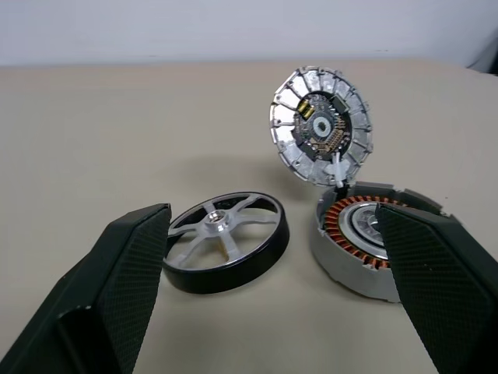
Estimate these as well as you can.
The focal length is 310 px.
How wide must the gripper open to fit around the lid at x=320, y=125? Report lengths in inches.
3.4 inches
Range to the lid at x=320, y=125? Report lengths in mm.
235 millimetres
